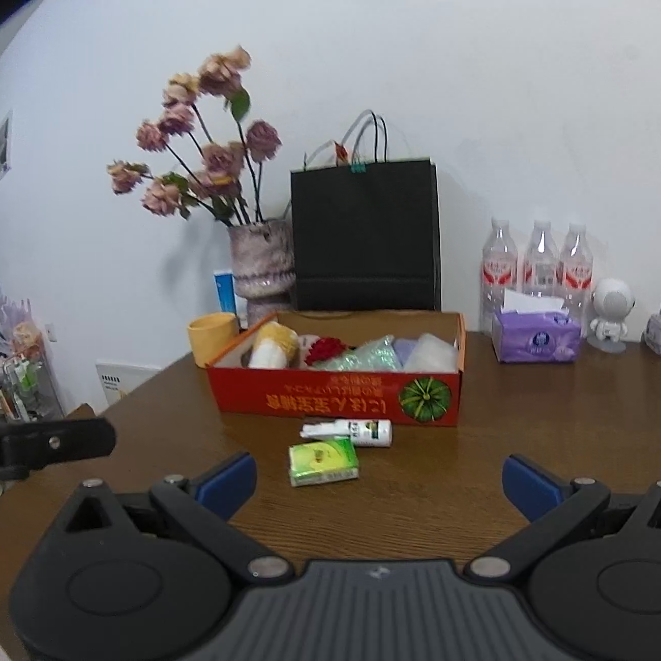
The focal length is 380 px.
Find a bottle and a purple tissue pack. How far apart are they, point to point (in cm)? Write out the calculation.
Bottle: pixel (500, 248), depth: about 62.8 cm
Purple tissue pack: pixel (537, 336), depth: about 55.7 cm
Gap in the image plane: about 16.5 cm
Depth gap = 62.8 - 55.7 = 7.1 cm
Straight-line distance = sqrt(gap in the image plane^2 + depth gap^2) = sqrt(16.5^2 + 7.1^2) = 18.0 cm
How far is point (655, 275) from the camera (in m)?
0.59
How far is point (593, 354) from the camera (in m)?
0.60
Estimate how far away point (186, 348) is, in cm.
97.5
